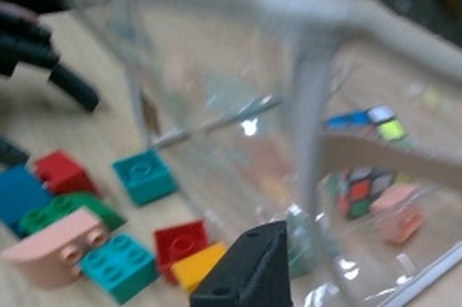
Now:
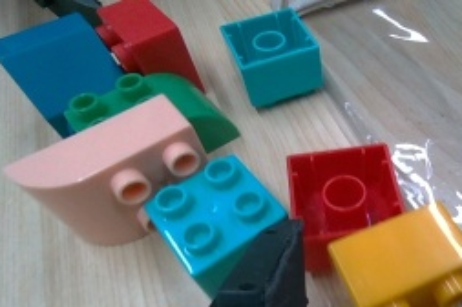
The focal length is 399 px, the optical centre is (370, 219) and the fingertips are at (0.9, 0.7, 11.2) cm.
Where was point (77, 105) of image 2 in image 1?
[31, 216]
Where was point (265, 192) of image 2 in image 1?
[142, 249]
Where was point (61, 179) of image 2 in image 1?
[33, 255]
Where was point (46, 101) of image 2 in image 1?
[7, 216]
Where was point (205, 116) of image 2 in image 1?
[108, 214]
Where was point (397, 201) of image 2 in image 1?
[206, 244]
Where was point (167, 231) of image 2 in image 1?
[93, 272]
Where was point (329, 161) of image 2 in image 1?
[174, 230]
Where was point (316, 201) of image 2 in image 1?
[168, 250]
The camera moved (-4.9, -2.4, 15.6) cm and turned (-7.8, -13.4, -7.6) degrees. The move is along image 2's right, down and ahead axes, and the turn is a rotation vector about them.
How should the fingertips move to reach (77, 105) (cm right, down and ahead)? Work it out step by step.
In image 1: (31, 216)
Lens distortion: small
Corrected for the turn = (31, 216) rotated by (7.8, 13.4, 7.6) degrees = (169, 132)
Parallax in x = 169 − 77 = 92 px
Pixels from centre = 169 − 370 = -201 px
Depth = (focal length × move right − pixels from centre × move ahead) / parallax = (399 × (-4.9) − (-201) × 15.6) / 92 = (-1955.1 − (-3135.6)) / 92 = 1180.5 / 92 = 12.8 cm
Right of the camera = (x − centre x) × depth / focal length = (77 − 370) × 12.8 / 399 = -9.4 cm
Down from the camera = (y − centre y) × depth / focal length = (105 − 219) × 12.8 / 399 = -3.7 cm
From the fingertips = (right, down, depth) − fingertips = (-9.4, -3.7, 12.8) − (0.9, 0.7, 11.2) = (-10.3, -4.4, 1.6) cm
Is that point where the fingertips would close? no
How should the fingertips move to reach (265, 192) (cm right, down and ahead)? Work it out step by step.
In image 1: (142, 249)
Lens distortion: small
Corrected for the turn = (142, 249) rotated by (7.8, 13.4, 7.6) degrees = (254, 172)
Parallax in y = 172 − 192 = -20 px
Pixels from centre = 172 − 219 = -47 px
Depth = (focal length × move down − pixels from centre × move ahead) / parallax = (399 × (-2.4) − (-47) × 15.6) / (-20) = (-957.6 − (-733.2)) / (-20) = -224.4 / (-20) = 11.2 cm
Right of the camera = (x − centre x) × depth / focal length = (265 − 370) × 11.2 / 399 = -2.9 cm
Down from the camera = (y − centre y) × depth / focal length = (192 − 219) × 11.2 / 399 = -0.8 cm
From the fingertips = (right, down, depth) − fingertips = (-2.9, -0.8, 11.2) − (0.9, 0.7, 11.2) = (-3.8, -1.5, 0.0) cm
Is that point where the fingertips would close? maybe
